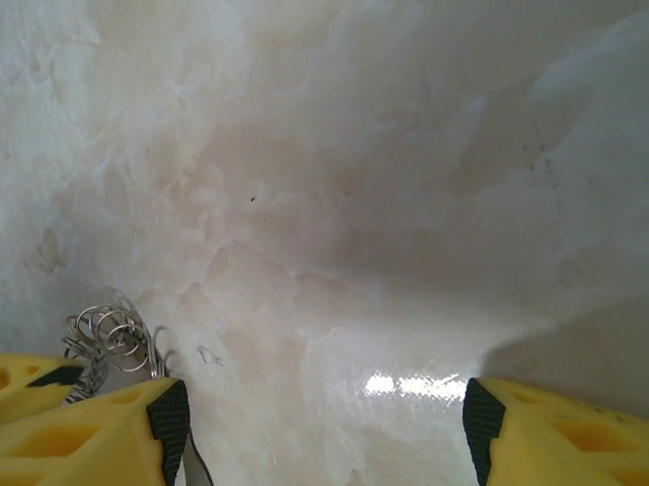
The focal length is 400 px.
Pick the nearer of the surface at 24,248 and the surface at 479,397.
the surface at 479,397
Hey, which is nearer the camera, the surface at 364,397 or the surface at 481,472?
the surface at 481,472
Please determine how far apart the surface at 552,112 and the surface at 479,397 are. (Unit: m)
~0.06 m
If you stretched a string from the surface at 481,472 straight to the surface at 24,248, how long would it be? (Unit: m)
~0.32 m
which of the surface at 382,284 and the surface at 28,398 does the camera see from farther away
the surface at 28,398
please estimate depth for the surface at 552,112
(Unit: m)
~0.08 m
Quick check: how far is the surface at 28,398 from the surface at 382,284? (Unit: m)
~0.18 m
